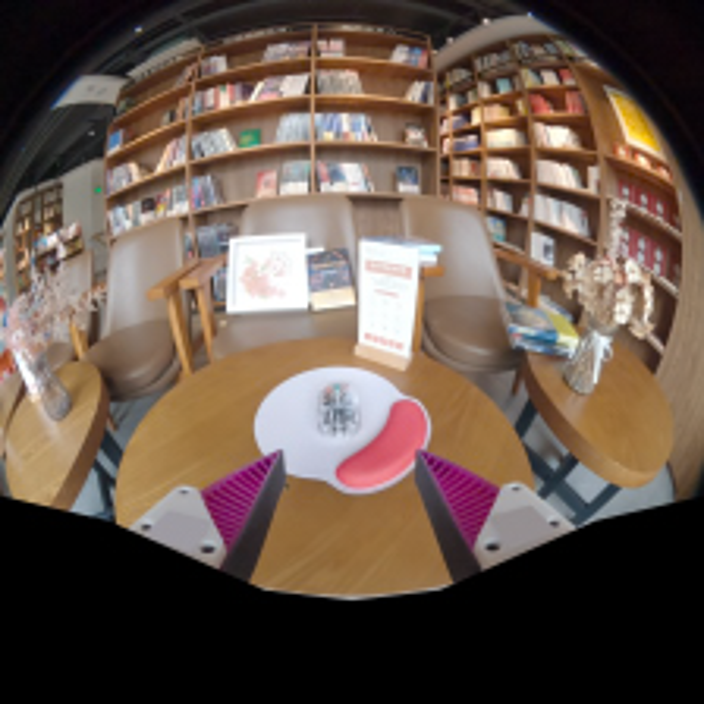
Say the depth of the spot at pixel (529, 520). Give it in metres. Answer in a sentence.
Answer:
The spot at pixel (529, 520) is at a depth of 0.069 metres.
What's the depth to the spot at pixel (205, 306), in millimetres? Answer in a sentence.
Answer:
The camera is separated from the spot at pixel (205, 306) by 794 millimetres.
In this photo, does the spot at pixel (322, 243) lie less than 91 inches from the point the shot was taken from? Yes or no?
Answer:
Yes
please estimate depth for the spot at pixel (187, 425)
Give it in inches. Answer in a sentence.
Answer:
Looking through the camera, the spot at pixel (187, 425) is about 14.5 inches away.
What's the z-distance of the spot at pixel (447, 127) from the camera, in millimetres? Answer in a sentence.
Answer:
The spot at pixel (447, 127) is at a depth of 2632 millimetres.
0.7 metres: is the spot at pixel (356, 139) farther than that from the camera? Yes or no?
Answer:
Yes
